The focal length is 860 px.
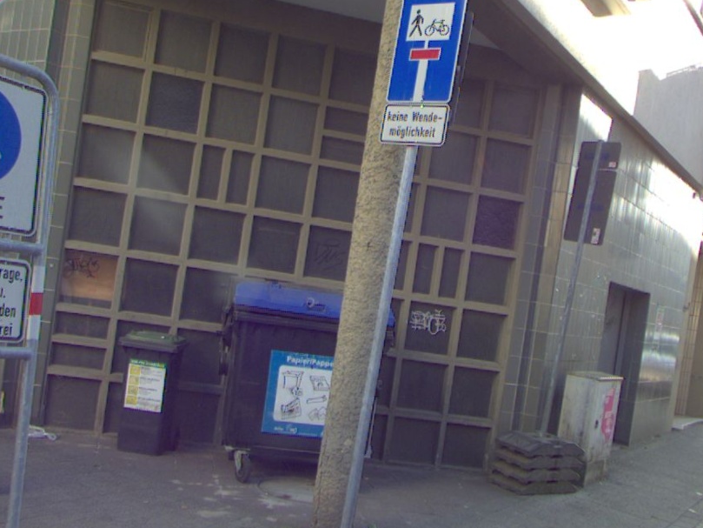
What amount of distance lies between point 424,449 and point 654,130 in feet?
15.2

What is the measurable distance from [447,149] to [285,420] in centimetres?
252

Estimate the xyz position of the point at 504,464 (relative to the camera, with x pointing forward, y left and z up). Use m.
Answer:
(7.48, -1.34, -1.70)

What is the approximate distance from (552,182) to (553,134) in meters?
0.42

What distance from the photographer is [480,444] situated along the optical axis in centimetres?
784

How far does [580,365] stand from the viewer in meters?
8.85

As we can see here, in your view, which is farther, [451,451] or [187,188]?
[451,451]

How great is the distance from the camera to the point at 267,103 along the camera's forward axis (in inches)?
290

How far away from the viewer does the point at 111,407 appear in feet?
23.4

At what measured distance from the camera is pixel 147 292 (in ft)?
23.7

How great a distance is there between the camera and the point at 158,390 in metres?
6.71

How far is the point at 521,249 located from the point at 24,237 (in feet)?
17.5

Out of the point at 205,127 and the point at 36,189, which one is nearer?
the point at 36,189

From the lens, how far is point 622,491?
26.7ft

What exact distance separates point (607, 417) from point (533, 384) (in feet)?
3.08

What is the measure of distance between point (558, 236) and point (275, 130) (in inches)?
108

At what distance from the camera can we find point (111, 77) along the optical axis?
711 centimetres

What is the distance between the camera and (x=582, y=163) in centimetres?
775

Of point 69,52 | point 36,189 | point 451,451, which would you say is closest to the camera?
point 36,189

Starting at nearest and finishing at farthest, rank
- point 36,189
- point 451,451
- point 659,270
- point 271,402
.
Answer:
point 36,189
point 271,402
point 451,451
point 659,270

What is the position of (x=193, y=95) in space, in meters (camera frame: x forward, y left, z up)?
(7.27, 1.34, 1.37)

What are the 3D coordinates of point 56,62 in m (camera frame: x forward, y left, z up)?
(6.99, 2.40, 1.58)

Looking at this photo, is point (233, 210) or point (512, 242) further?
point (512, 242)
